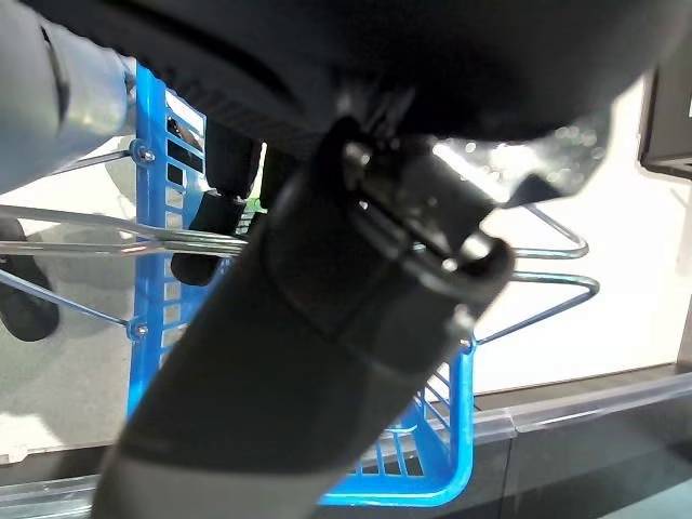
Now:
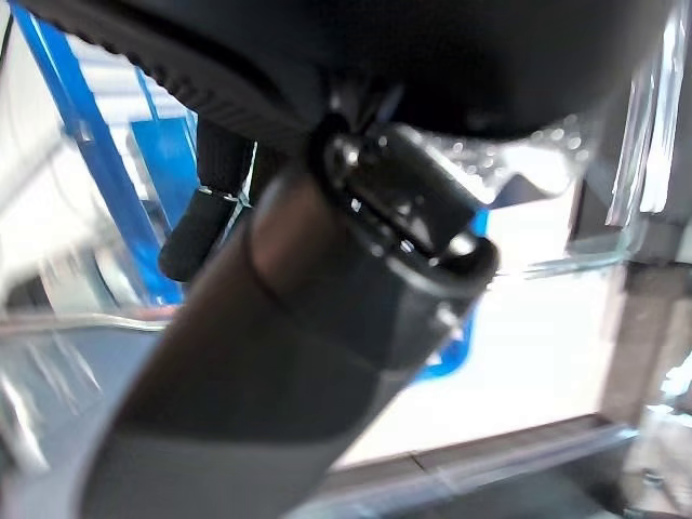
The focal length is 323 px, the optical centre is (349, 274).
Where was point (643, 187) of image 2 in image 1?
out of view
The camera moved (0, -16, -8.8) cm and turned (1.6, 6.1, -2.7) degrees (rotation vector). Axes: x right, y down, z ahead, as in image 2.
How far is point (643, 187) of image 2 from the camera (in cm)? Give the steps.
Same point in image 1: out of view, so can't triangulate
Depth by eye ≈ 81.4 cm
